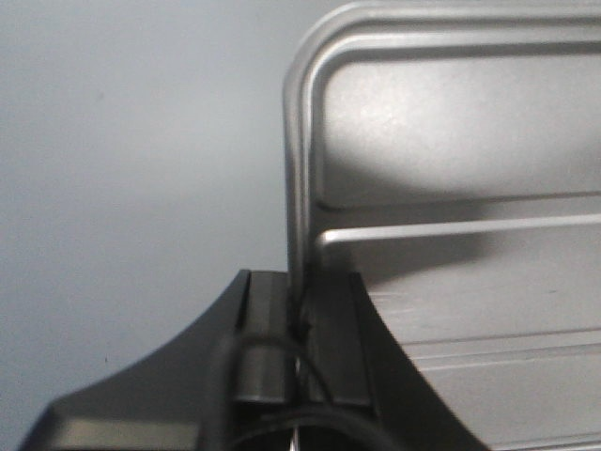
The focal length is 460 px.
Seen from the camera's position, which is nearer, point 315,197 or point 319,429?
point 319,429

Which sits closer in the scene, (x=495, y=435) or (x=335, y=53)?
(x=335, y=53)

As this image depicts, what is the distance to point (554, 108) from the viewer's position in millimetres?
118

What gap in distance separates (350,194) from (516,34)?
0.171 feet

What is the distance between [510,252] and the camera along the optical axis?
0.13 m

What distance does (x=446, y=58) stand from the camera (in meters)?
0.11

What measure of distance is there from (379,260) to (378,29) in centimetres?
6.0

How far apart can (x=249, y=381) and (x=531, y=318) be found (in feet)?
0.35

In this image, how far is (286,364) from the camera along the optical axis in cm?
8.3

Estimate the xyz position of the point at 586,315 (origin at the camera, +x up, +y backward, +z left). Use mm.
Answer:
(-35, -146, -93)

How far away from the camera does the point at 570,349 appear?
0.501 ft

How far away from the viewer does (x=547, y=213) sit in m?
0.13

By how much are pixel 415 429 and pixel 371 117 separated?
0.231 feet

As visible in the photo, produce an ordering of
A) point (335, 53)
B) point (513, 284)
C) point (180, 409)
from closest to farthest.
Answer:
point (180, 409) → point (335, 53) → point (513, 284)

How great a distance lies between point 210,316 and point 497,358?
0.343ft

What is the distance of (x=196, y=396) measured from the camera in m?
0.07

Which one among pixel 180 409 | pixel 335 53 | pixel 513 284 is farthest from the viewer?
pixel 513 284

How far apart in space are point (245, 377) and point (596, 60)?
11.1 cm

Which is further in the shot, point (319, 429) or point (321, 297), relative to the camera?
point (321, 297)

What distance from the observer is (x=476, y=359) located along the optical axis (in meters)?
0.15

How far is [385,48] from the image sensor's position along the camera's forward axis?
4.07 inches

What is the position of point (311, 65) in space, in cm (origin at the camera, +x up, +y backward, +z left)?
(3.1, -10.4, -0.5)

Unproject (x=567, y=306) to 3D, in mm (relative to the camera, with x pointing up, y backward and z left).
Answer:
(-32, -144, -86)
